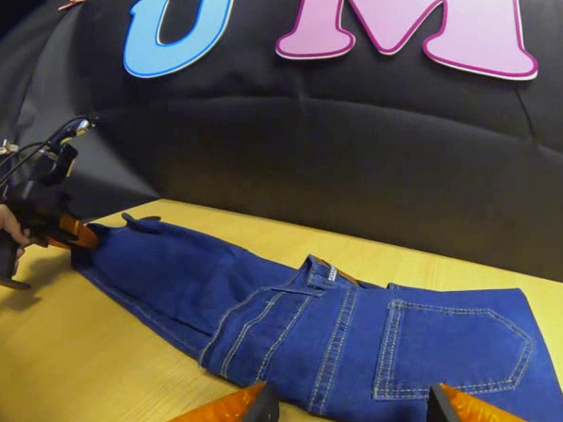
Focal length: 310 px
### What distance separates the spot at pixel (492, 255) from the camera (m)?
0.391 meters

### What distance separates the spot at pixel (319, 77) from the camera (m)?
0.415 meters

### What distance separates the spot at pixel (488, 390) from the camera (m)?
0.147 meters

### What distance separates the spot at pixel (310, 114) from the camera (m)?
0.450 meters

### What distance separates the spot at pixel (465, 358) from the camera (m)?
0.183 meters

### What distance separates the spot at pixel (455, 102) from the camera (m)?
0.335 meters

